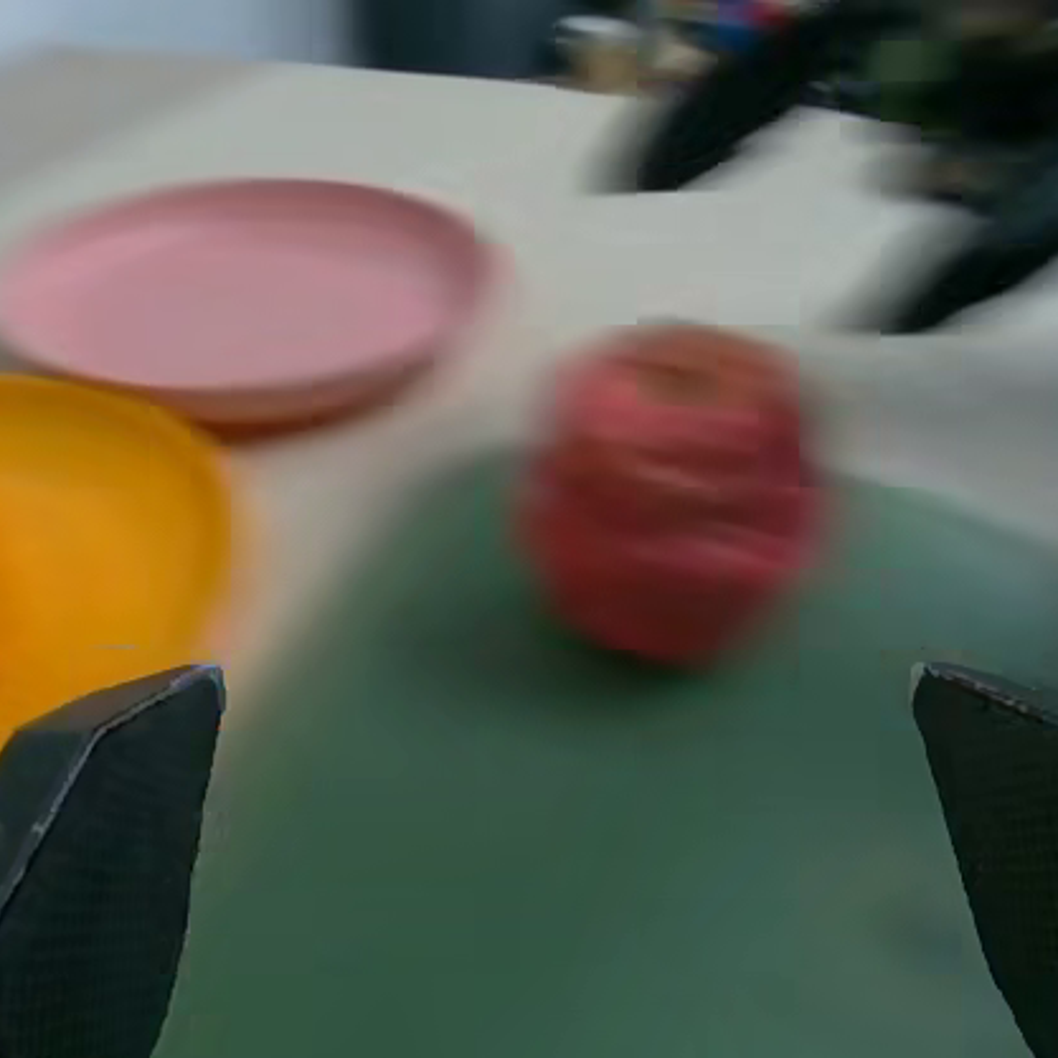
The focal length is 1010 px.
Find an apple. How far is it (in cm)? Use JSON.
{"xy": [671, 483], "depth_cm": 20.5}
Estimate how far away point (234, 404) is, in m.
0.323
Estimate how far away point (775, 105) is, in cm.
24.3
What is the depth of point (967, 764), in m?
0.091
